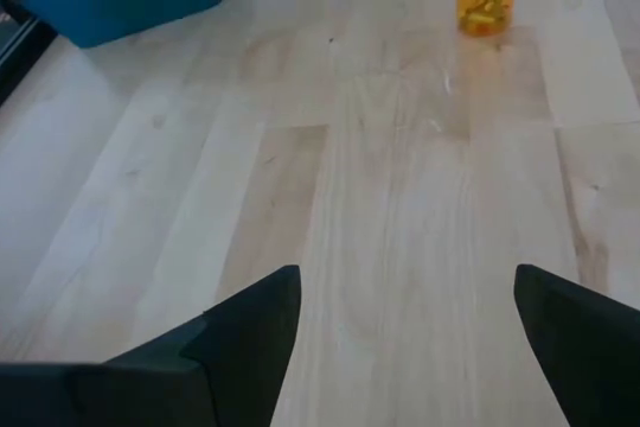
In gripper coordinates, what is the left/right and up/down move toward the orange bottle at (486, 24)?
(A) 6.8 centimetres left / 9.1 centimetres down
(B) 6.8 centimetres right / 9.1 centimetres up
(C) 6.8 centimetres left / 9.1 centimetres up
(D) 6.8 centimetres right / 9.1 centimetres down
(B) 6.8 centimetres right / 9.1 centimetres up

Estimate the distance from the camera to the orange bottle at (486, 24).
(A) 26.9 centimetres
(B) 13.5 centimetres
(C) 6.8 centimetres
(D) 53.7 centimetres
(A) 26.9 centimetres

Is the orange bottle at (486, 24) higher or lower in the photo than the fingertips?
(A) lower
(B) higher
(B) higher

